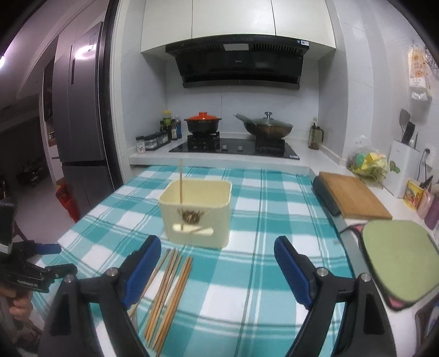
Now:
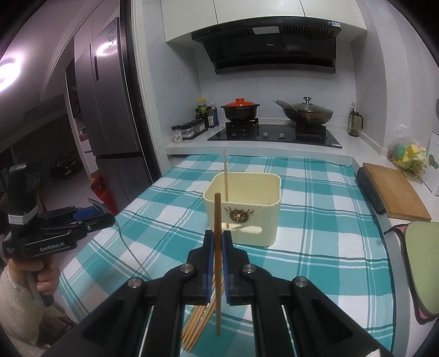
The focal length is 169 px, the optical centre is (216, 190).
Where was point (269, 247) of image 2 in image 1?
[222, 249]
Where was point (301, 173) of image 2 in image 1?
[257, 183]
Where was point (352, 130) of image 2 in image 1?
[312, 143]
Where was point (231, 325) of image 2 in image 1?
[189, 321]
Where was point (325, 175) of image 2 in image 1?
[281, 184]
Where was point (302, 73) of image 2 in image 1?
[267, 90]
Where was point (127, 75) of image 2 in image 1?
[100, 82]
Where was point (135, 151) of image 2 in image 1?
[99, 160]
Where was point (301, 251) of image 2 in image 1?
[254, 252]
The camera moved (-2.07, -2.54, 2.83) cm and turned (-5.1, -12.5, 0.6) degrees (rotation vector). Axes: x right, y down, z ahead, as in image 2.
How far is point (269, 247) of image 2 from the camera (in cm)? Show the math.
Same point in image 1: (222, 249)
Lens distortion: too large to triangulate
Depth by eye: about 36.1 cm
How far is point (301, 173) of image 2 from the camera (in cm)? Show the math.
Same point in image 1: (257, 183)
Lens distortion: too large to triangulate
Depth by eye: about 61.3 cm
